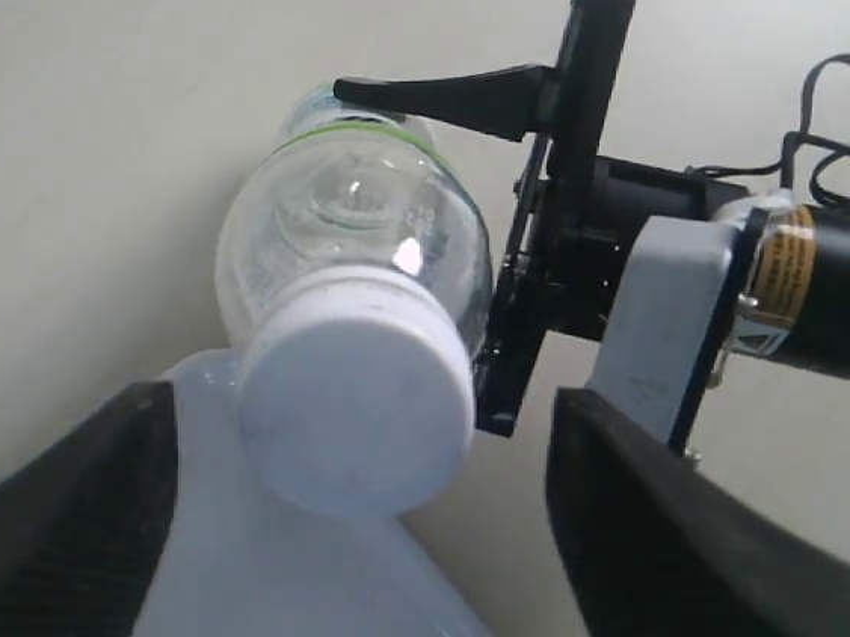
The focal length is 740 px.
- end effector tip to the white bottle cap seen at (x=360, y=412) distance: 0.007 meters.
